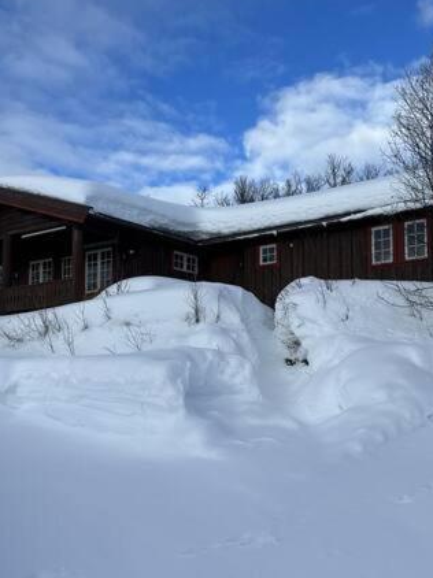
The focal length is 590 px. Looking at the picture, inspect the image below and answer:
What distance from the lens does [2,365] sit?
754cm

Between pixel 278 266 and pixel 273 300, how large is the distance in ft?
3.58

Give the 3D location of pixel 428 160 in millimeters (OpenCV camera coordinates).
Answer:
(4891, -2957, 13611)

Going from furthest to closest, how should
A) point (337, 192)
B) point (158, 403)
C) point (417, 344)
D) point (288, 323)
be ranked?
point (337, 192) > point (288, 323) > point (417, 344) > point (158, 403)

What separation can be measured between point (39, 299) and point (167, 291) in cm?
719

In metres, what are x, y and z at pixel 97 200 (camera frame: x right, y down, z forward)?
(-3.41, -2.54, 17.32)

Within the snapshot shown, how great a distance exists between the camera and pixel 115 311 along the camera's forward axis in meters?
11.5

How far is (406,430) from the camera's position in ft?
20.9

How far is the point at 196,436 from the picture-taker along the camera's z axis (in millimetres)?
6155

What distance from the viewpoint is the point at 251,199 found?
45375 mm

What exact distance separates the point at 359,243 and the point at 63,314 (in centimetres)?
885

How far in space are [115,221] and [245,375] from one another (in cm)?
976

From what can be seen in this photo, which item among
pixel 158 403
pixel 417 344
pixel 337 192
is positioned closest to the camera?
pixel 158 403

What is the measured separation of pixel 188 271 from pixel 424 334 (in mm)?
9677

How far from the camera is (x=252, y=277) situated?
18809 mm

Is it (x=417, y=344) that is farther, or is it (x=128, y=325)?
(x=128, y=325)

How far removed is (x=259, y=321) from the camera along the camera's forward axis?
1147 cm

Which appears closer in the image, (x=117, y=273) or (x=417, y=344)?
(x=417, y=344)

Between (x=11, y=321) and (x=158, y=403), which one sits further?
(x=11, y=321)

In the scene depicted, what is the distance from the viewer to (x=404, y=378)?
7.33m

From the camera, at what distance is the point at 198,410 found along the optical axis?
22.9 feet

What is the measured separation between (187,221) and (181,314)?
10.3m

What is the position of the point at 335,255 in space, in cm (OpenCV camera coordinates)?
(352, -100, 1745)
